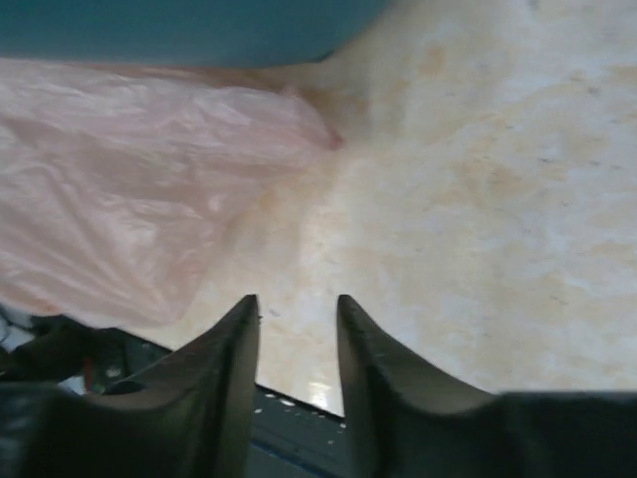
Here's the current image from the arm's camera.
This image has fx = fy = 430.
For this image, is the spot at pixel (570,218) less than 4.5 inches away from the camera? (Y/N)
N
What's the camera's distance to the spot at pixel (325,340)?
about 13.9 inches
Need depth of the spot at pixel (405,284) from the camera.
about 12.0 inches
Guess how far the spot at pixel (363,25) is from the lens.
about 10.2 inches
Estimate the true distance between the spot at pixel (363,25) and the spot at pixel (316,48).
about 1.3 inches
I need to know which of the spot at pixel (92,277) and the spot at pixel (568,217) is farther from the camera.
the spot at pixel (92,277)
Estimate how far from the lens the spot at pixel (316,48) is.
about 9.9 inches
